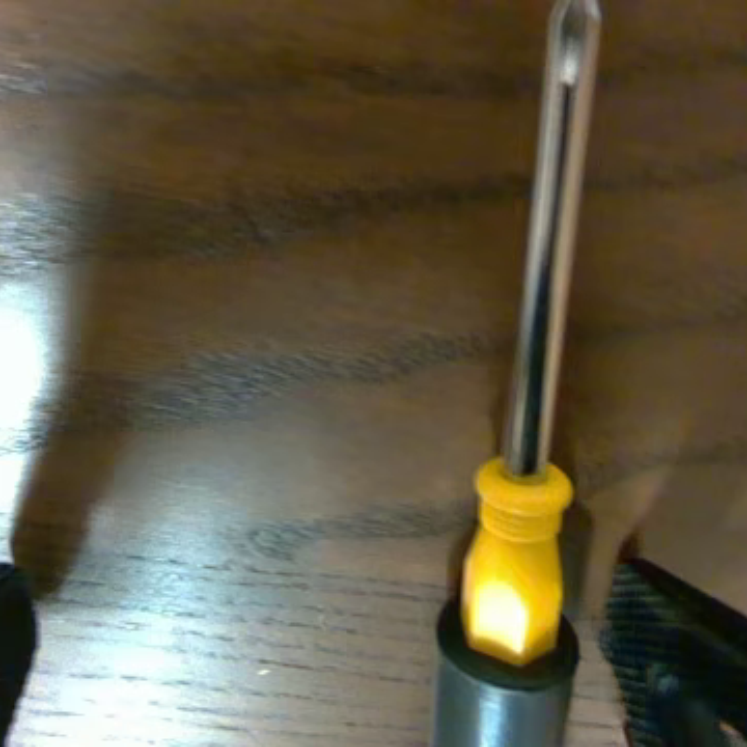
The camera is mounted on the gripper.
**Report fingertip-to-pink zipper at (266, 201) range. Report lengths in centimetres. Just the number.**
pink zipper not visible

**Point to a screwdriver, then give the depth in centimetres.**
(521, 561), 8.1 cm

